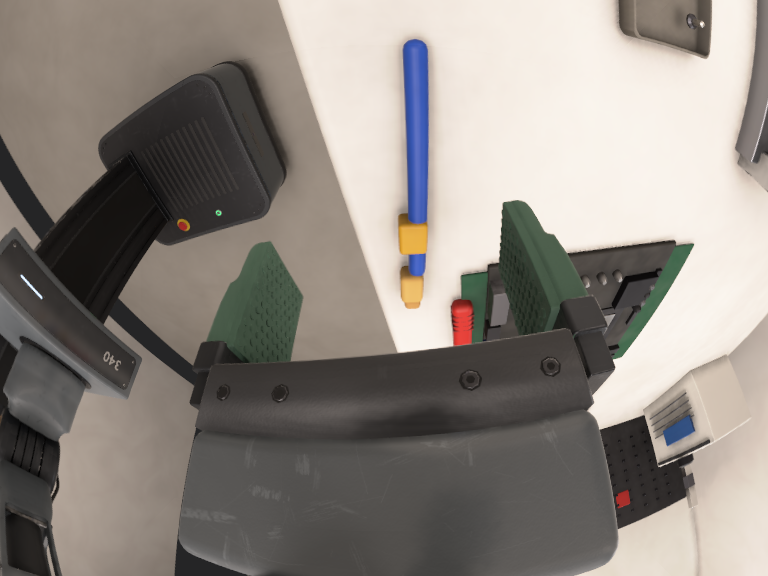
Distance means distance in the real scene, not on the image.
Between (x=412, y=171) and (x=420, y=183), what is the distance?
1.2 centimetres

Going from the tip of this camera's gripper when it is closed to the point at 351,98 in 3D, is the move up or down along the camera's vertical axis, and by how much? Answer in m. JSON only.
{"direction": "up", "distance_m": 0.124}

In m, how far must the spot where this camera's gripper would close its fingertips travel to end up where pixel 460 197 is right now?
0.16

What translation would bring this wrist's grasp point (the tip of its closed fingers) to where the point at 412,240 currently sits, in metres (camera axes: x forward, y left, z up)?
(0.141, -0.023, 0.028)

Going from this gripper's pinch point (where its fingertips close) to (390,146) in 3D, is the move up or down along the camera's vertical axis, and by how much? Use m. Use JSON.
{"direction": "up", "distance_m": 0.097}

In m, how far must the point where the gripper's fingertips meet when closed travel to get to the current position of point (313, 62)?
0.16

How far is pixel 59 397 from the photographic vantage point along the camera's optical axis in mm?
249

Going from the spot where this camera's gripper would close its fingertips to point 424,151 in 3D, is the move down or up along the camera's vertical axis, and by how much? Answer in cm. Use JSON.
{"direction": "up", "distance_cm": 8.6}

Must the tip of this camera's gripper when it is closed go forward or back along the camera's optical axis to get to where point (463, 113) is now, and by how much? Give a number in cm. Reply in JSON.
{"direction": "forward", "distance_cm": 7.3}

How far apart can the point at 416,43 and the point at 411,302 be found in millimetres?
248

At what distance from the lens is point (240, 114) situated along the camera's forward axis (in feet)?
2.12

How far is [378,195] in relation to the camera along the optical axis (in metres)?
0.26

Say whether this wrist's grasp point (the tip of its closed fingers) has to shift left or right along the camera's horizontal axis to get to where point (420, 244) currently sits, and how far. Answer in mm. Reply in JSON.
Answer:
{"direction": "right", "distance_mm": 30}

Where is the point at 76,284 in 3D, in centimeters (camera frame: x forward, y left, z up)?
(45.9, 70.2, 0.8)

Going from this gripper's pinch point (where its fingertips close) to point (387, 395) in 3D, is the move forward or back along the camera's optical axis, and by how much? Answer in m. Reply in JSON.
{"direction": "back", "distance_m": 0.068}

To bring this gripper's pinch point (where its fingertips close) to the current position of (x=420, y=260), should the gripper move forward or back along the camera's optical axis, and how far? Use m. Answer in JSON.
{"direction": "forward", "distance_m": 0.162}

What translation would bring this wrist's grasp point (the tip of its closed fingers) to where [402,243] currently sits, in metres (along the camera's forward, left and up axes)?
(0.144, -0.014, 0.025)

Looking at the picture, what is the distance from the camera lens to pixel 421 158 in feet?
0.71

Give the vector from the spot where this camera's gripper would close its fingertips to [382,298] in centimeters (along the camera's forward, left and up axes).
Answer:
(23.7, 0.4, -2.7)
